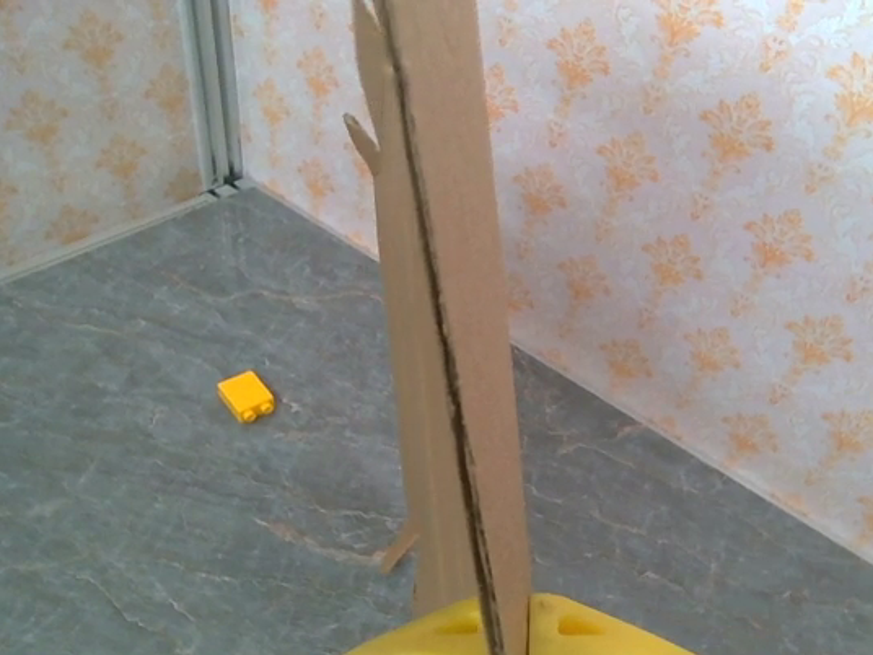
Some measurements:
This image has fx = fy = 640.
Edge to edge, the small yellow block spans 4cm.
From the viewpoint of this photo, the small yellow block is 55cm away.
